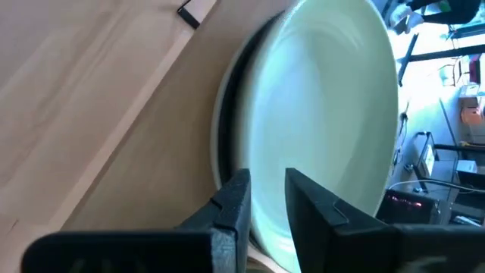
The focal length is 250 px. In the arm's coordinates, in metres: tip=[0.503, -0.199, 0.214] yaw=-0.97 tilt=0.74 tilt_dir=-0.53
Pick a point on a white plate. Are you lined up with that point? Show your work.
White plate: at (317, 111)
Going straight down, the gripper lands at: (197, 159)
Gap right in the picture ≈ 0.094 m
Gap up in the picture ≈ 0.033 m
Picture right, in the arm's axes = (cos(yaw), sin(yaw)) = (cos(-0.97), sin(-0.97)) = (0.565, -0.825)
Picture up, in the arm's axes = (-sin(yaw), cos(yaw)) = (0.825, 0.565)
Move = gap right × picture right + gap up × picture up = 0.094 × (0.565, -0.825) + 0.033 × (0.825, 0.565) = (0.080, -0.059) m
Goal = tip + move = (0.503, -0.199) + (0.080, -0.059) = (0.583, -0.258) m
Length of the move = √(0.080² + (-0.059)²) = 0.099 m
Lined up (within 0.02 m)? 0.099 ≥ 0.02, so no
